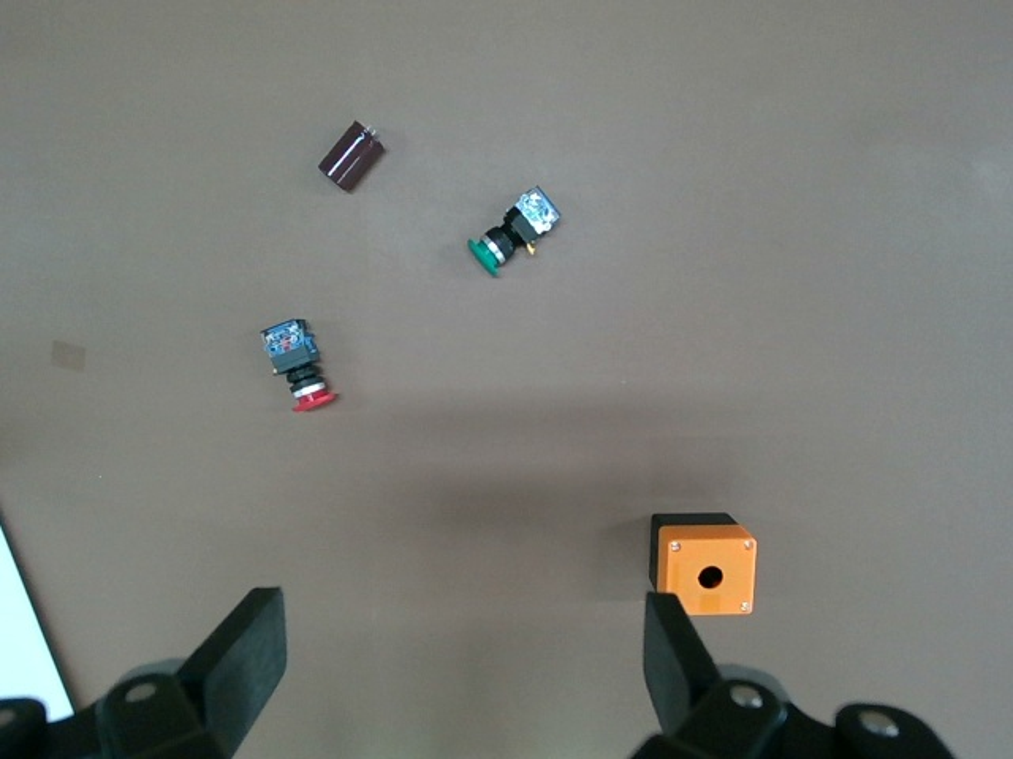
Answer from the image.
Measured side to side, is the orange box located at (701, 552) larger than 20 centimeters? No
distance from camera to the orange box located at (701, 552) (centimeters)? About 52.9 centimeters
